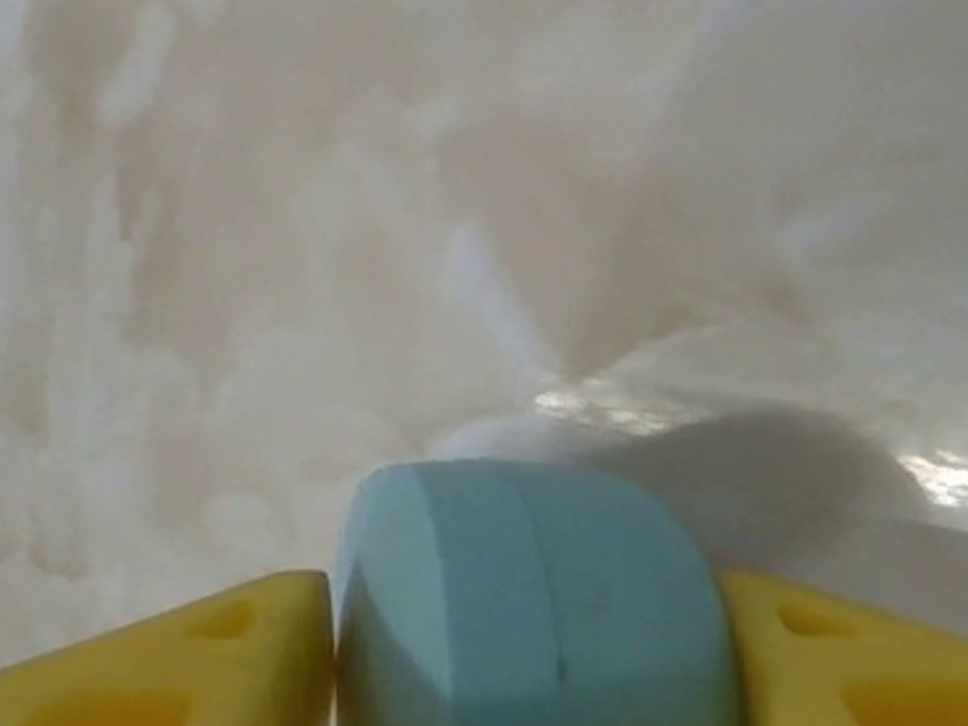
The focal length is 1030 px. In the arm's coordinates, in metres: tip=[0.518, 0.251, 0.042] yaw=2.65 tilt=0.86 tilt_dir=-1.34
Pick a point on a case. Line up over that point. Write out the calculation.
Case: pixel (536, 643)
Going straight down, the gripper lands at: (516, 623)
Error right in the image ≈ 0.010 m
Error up in the image ≈ 0.002 m
Image right, in the arm's axes = (cos(yaw), sin(yaw)) = (cos(2.65), sin(2.65)) = (-0.882, 0.472)
Image up, in the arm's axes = (-sin(yaw), cos(yaw)) = (-0.472, -0.882)
Move = error right × image right + error up × image up = 0.010 × (-0.882, 0.472) + 0.002 × (-0.472, -0.882) = (-0.010, 0.003) m
Goal = tip + move = (0.518, 0.251) + (-0.010, 0.003) = (0.508, 0.254) m
Length of the move = √((-0.010)² + 0.003²) = 0.010 m
Lined up to begin with (within 0.02 m)? 0.010 < 0.02, so yes
